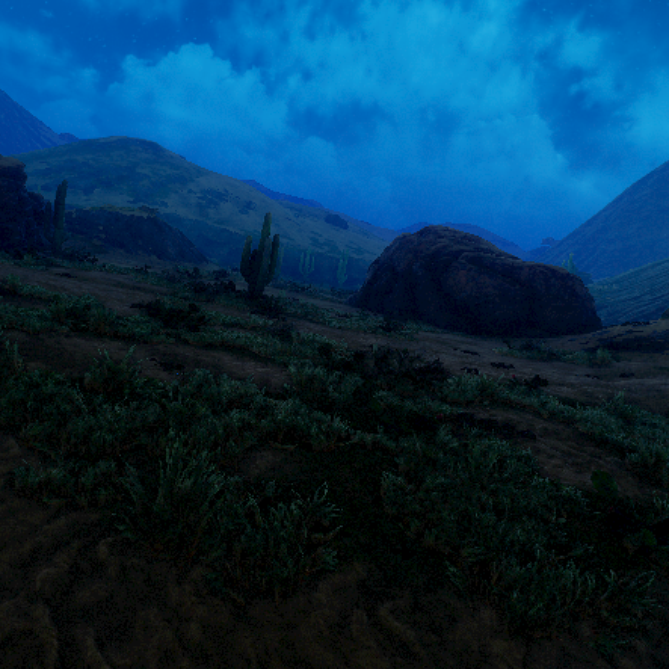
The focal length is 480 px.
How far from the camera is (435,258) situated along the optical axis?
22884 mm

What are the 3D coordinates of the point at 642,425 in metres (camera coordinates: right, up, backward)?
(4.71, -1.40, -7.81)

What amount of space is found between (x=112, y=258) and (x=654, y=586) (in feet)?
98.2

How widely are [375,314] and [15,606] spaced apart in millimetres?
20031

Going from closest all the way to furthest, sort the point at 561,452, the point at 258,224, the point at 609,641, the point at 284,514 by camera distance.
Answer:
the point at 609,641 → the point at 284,514 → the point at 561,452 → the point at 258,224

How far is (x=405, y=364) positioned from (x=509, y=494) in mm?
3673

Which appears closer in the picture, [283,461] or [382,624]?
[382,624]

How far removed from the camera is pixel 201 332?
27.8ft

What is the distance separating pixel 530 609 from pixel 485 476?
137 cm

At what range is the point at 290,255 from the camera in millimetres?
63750

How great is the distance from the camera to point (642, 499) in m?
4.62

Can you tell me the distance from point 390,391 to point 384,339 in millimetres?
6494

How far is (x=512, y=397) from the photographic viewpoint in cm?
790

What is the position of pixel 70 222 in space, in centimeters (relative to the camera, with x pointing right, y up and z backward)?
(-1861, 785, -3268)

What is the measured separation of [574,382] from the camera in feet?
37.0

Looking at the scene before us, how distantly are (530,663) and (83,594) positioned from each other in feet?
6.43

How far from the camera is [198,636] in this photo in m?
1.85

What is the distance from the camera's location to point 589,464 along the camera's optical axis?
538 centimetres

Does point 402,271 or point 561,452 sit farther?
point 402,271

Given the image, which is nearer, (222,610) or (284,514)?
(222,610)

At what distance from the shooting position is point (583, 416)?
7.50 meters

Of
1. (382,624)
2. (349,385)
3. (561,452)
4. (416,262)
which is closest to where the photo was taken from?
(382,624)

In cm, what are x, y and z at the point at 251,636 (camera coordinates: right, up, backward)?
(-34, -123, -193)
